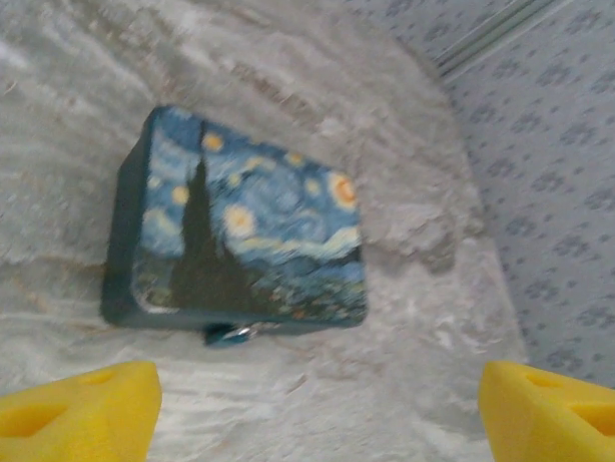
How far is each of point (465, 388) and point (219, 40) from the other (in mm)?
489

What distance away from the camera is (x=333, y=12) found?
0.570 metres

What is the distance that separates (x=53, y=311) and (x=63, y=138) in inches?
4.67

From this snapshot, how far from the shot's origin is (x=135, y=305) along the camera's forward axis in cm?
20.0

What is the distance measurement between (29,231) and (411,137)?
50.8 centimetres

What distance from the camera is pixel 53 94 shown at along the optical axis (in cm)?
27.7

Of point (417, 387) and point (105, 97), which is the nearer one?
point (105, 97)

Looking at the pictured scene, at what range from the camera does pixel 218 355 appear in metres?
0.293

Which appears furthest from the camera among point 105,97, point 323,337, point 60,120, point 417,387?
point 417,387

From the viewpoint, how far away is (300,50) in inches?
19.20

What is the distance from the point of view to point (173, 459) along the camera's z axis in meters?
0.250

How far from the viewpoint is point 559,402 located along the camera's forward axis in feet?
0.223

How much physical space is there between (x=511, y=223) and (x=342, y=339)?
49.0cm

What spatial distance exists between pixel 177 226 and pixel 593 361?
2.223ft

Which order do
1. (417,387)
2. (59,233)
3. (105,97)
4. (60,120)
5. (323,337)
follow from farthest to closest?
(417,387)
(323,337)
(105,97)
(60,120)
(59,233)

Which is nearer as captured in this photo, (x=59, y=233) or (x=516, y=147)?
(x=59, y=233)

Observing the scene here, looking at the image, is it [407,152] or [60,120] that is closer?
[60,120]

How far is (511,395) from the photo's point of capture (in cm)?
7.8

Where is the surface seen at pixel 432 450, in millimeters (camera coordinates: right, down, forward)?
(132, 232, 407)

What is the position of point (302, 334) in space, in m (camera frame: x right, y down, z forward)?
(-0.004, 0.091, 0.346)

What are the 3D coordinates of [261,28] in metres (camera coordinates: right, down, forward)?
(-0.052, -0.232, 0.451)

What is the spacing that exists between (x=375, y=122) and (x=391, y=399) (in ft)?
1.164

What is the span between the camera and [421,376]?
0.434 meters
